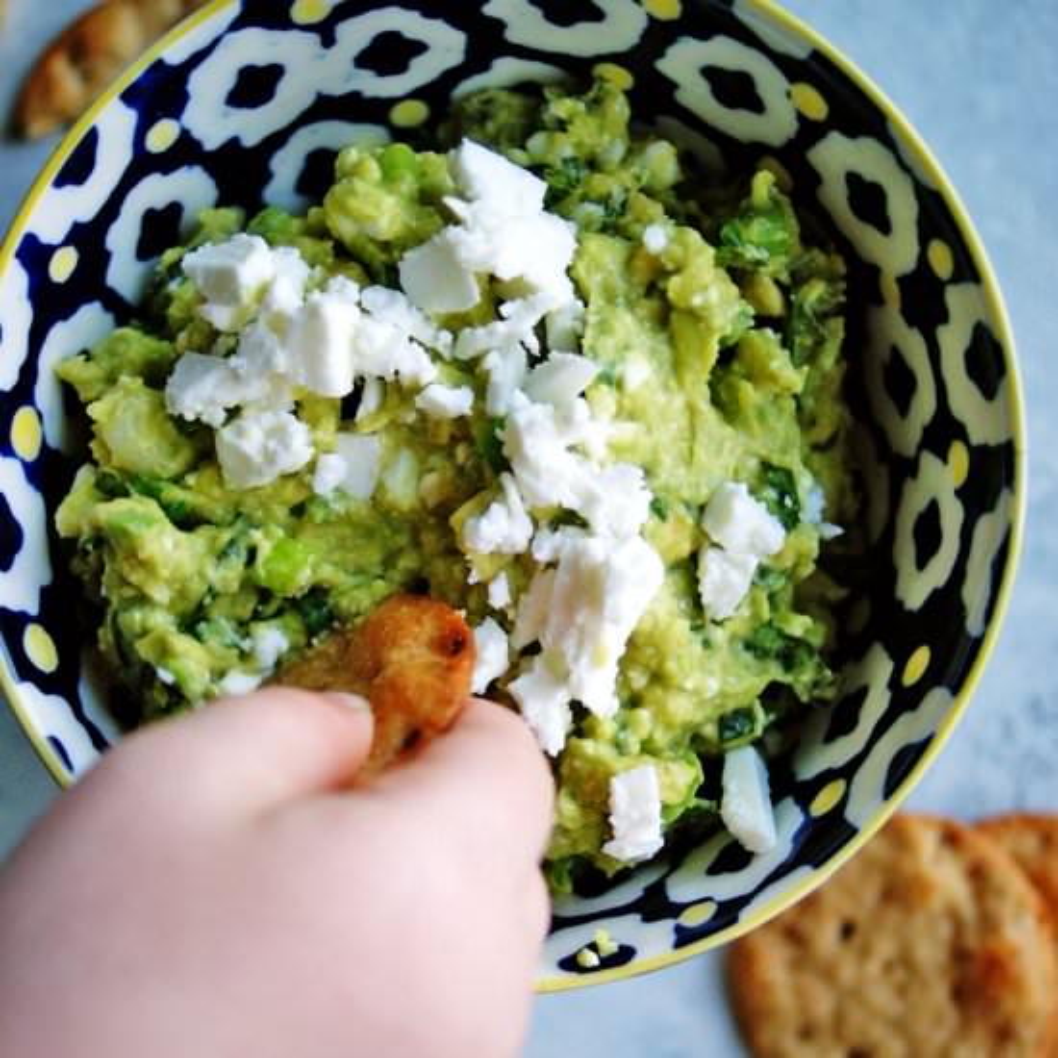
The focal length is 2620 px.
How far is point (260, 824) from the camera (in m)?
0.269
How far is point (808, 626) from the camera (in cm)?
37.9
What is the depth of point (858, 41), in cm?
42.8
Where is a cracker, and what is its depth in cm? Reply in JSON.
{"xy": [397, 672], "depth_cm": 33.4}
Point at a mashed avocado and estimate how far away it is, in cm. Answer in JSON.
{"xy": [460, 441], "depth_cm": 36.2}
